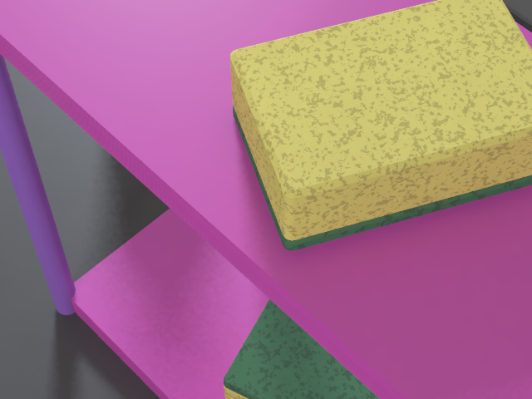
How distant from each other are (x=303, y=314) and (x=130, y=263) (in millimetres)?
297

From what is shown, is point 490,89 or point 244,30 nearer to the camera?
point 490,89

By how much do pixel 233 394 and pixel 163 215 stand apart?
136 millimetres

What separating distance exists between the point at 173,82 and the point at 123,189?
289mm

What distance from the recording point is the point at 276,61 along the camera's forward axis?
38.6cm

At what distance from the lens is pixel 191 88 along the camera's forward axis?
42.6cm

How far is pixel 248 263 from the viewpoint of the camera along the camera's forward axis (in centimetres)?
38.8

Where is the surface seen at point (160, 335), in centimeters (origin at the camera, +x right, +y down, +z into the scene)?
(-6.1, 7.8, 63.3)

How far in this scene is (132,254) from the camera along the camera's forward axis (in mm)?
662

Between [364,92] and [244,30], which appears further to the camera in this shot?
[244,30]

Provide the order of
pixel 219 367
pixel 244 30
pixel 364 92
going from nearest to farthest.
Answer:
1. pixel 364 92
2. pixel 244 30
3. pixel 219 367

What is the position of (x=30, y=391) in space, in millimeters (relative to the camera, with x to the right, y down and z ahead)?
(-135, 109, 632)

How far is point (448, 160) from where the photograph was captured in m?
0.367

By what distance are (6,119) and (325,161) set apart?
0.646ft

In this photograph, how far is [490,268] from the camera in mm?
381

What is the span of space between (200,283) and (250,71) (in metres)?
0.286

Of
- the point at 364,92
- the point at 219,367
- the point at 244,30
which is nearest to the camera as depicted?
the point at 364,92

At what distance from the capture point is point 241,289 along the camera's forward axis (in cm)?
64.9

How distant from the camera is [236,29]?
0.442 m

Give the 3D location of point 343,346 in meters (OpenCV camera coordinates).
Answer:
(0.026, 0.049, 0.368)

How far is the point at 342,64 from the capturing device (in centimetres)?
38.5
